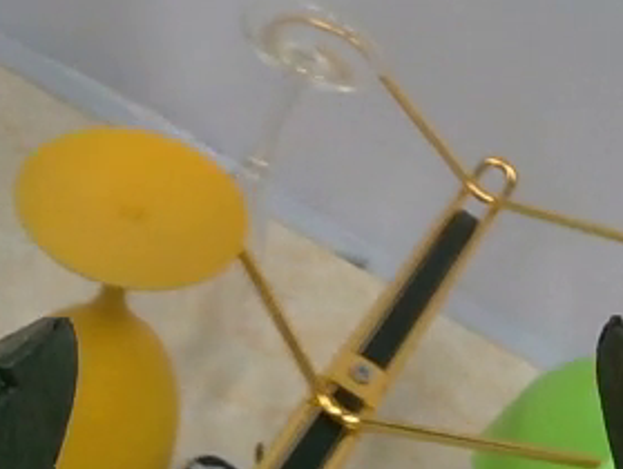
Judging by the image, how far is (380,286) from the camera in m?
0.733

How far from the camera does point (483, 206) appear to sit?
38.0 cm

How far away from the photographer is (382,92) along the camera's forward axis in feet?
2.235

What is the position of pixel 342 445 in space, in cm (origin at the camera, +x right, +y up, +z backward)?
(1.0, -6.3, -26.2)

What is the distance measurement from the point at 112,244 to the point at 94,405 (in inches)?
3.16

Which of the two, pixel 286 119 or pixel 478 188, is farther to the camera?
pixel 286 119

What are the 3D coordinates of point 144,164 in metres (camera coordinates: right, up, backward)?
(-0.057, 0.024, -0.303)

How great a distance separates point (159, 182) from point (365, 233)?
1.541 feet

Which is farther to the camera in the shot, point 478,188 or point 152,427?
point 478,188

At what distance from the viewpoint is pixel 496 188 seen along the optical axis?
38.9 cm

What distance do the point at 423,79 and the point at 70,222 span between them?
436 millimetres

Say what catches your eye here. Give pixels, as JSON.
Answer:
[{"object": "clear glass", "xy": [304, 56]}]

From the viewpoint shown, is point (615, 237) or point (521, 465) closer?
point (521, 465)

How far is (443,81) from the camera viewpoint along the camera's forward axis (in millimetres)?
655

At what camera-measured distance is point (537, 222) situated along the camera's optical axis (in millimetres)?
684

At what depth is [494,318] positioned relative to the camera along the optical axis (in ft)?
2.418

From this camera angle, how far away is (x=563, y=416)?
0.426m

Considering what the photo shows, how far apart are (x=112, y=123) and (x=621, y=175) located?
1.412 feet
